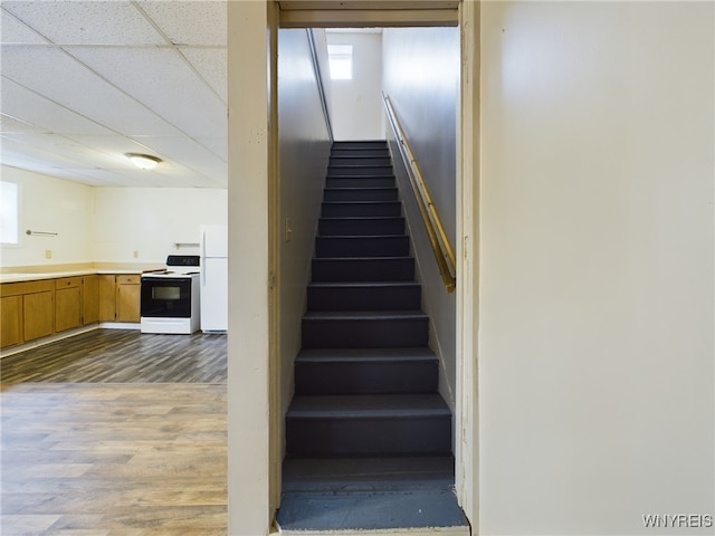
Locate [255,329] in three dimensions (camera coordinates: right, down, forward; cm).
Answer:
(-36, 22, 117)

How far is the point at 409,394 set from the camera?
6.13 ft

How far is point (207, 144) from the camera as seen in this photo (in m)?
3.63

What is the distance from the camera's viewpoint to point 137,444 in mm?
2139

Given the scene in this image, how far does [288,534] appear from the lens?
3.99 feet

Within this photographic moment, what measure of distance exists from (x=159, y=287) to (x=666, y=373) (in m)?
5.86

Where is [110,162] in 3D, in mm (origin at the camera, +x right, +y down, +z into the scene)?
(-3238, -1382, 4324)

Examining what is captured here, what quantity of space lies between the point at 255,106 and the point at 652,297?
123cm

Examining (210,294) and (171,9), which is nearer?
(171,9)

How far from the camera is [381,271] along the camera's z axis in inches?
103

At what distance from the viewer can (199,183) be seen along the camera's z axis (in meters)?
5.52

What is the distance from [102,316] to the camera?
5410 mm

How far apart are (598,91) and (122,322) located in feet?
21.4

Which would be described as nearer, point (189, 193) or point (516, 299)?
point (516, 299)

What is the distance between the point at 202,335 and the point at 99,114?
327 cm

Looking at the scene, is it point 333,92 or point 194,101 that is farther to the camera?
point 333,92

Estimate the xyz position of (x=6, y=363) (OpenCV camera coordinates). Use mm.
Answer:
(-4006, 1089, 3768)

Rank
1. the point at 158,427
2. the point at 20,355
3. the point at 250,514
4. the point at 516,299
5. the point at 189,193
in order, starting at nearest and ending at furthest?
the point at 516,299 → the point at 250,514 → the point at 158,427 → the point at 20,355 → the point at 189,193

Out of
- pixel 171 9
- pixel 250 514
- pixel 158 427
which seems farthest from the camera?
pixel 158 427

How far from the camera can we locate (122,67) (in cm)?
212

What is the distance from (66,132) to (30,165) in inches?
76.5

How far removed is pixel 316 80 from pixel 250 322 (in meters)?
2.91

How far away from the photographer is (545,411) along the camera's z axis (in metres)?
0.81
